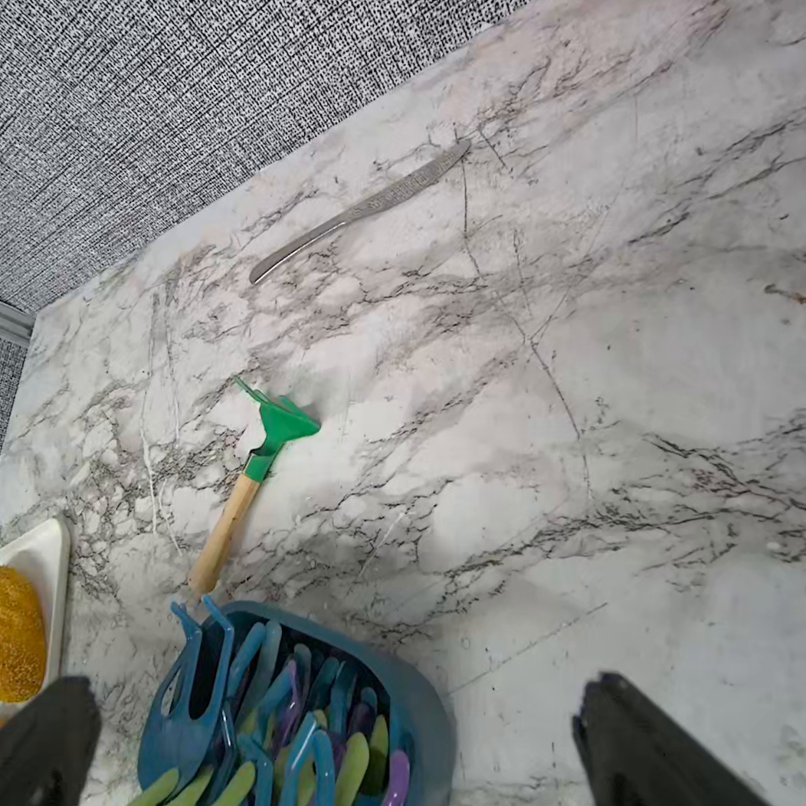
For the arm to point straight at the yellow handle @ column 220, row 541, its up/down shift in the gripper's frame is 168 millimetres down.
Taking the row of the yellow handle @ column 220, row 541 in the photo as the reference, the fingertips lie below it.
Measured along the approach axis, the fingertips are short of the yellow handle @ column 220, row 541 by 252 millimetres.
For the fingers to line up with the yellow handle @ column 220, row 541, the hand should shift 92 millimetres to the left.
